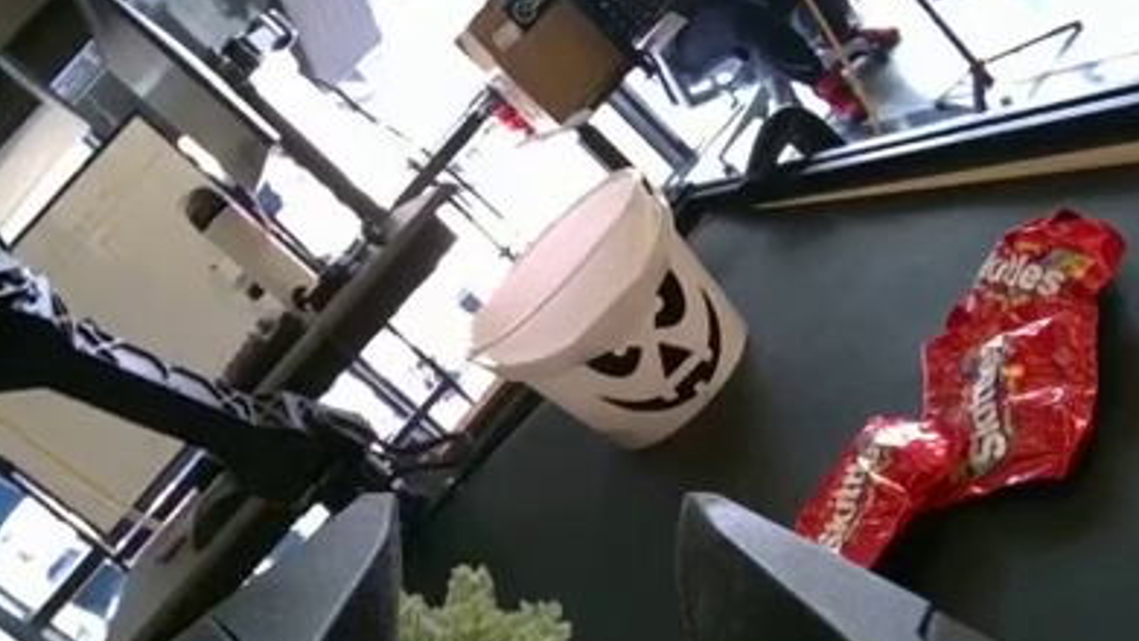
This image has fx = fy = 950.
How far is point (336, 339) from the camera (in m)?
1.203
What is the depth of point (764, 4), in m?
2.592
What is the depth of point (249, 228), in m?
1.795
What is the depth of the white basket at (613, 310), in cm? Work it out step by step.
Real size ≈ 11.9 cm
Edge pixels: (545, 398), (691, 252)
Size in the image = √((691 - 545)² + (398 - 252)²) = 206 px
Distance from the camera = focal length × real size / size in the image = 950 × 11.9 / 206 = 54.9 cm
